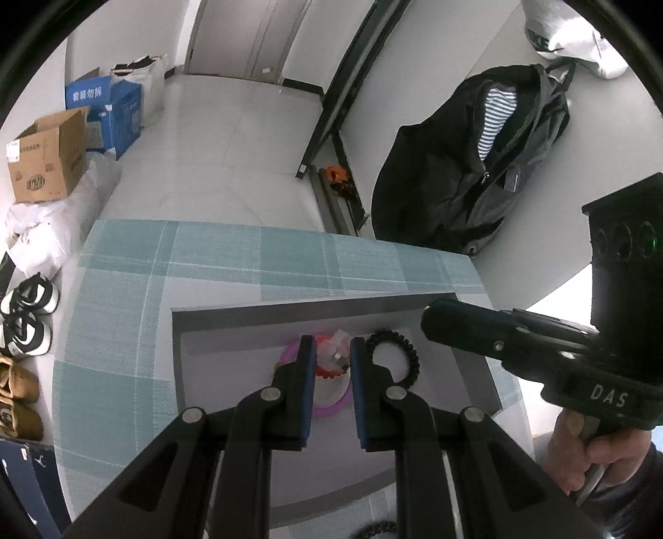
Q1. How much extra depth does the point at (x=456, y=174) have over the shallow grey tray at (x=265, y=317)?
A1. 19.7 cm

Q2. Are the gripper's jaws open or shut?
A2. Slightly open

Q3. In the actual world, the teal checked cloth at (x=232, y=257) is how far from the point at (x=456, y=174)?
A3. 32.3 cm

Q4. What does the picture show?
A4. A black gripper reaches over a shallow grey box holding small ring-shaped items on a checked cloth, with another hand-held device at the right and a hallway behind.

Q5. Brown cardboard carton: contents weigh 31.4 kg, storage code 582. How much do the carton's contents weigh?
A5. The carton's contents weigh 31.4 kg.

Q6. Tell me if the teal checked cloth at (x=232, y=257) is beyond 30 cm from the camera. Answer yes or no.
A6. no

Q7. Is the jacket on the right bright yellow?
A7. No, the jacket is dark, close to black.

